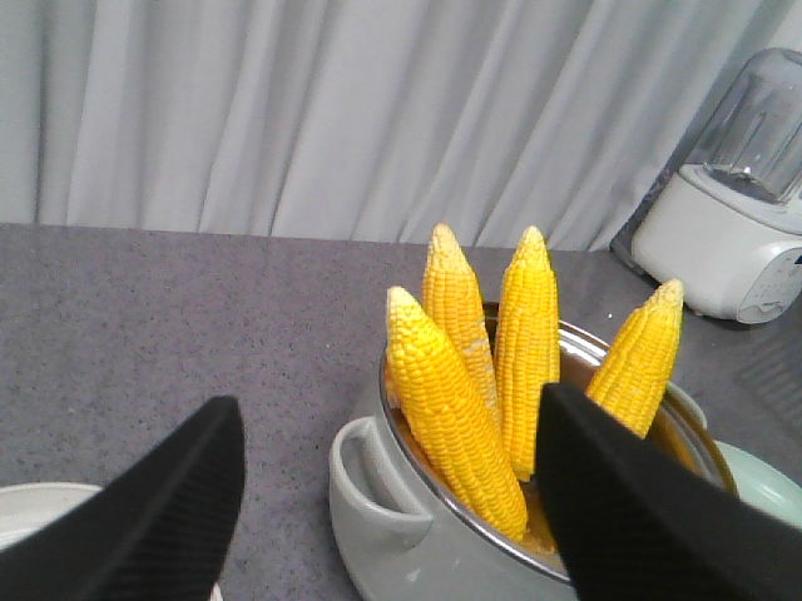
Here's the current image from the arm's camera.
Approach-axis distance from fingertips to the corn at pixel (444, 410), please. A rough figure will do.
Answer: 19 centimetres.
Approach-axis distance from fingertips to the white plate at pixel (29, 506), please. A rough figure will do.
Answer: 19 centimetres.
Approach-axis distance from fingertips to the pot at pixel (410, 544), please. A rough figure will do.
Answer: 16 centimetres.
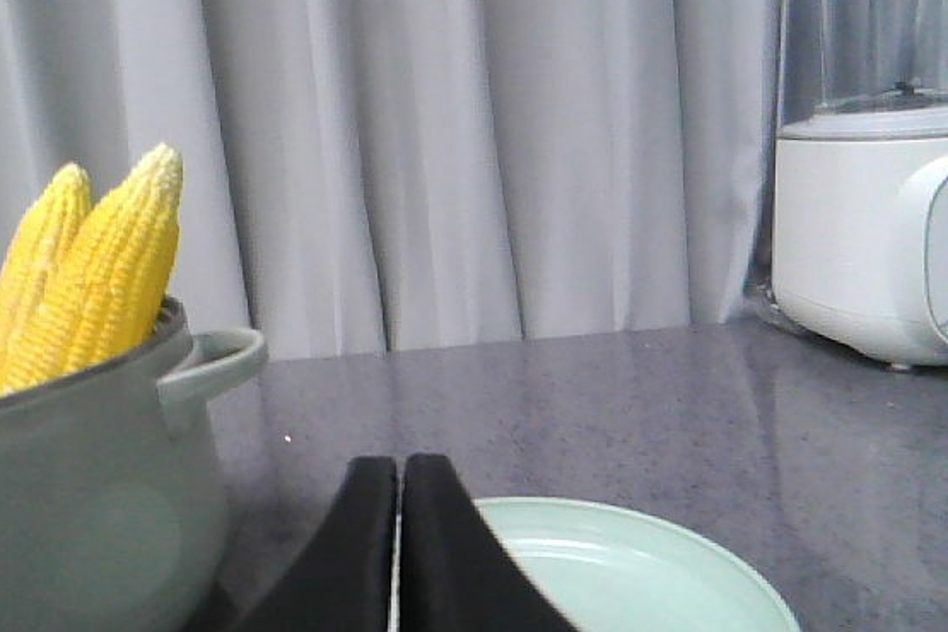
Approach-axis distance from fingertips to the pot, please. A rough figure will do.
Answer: 15 centimetres.
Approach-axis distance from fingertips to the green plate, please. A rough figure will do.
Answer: 18 centimetres.
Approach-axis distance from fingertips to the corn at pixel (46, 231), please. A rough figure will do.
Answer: 32 centimetres.
